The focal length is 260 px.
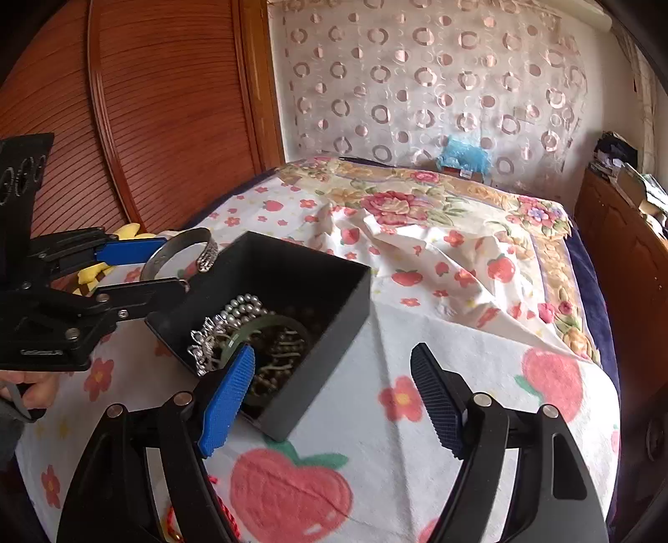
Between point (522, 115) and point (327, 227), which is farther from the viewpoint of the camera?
point (522, 115)

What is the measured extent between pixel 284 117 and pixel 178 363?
2.214 meters

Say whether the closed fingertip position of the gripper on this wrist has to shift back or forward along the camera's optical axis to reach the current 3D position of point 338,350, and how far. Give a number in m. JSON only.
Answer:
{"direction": "forward", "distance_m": 0.041}

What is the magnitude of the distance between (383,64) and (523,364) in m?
1.910

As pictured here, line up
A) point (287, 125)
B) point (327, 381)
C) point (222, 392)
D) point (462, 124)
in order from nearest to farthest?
1. point (222, 392)
2. point (327, 381)
3. point (462, 124)
4. point (287, 125)

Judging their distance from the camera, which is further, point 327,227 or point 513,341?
point 327,227

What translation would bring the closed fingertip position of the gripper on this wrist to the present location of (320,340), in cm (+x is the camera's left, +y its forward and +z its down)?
(0.8, 0.7, -0.5)

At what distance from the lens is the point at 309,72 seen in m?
1.479

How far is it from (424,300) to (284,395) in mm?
469

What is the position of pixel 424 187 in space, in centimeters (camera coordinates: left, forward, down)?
(-39.5, 101.1, -40.8)

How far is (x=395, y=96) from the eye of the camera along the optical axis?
4.594 ft

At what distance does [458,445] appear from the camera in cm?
6.1

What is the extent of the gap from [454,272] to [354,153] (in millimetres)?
1646

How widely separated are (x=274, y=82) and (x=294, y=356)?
7.396ft

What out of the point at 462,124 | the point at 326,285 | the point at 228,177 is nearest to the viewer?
the point at 326,285

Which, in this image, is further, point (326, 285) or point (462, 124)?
point (462, 124)

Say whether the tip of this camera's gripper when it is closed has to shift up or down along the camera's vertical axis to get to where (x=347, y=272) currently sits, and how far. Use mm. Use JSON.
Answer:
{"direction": "up", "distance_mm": 43}

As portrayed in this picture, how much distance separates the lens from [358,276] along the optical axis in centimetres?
17.8

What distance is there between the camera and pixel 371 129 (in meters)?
1.650

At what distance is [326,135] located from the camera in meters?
1.821

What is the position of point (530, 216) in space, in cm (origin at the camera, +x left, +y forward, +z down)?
(-81.8, 80.8, -26.8)

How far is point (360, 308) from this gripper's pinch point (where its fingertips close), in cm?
5.7

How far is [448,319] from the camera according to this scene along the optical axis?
0.464 meters

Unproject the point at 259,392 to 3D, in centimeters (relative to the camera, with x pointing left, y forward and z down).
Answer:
(5.1, 16.4, 7.8)

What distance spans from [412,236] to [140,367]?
2.296 ft

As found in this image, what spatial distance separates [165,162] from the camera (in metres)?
0.712

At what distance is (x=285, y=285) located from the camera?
22.2 centimetres
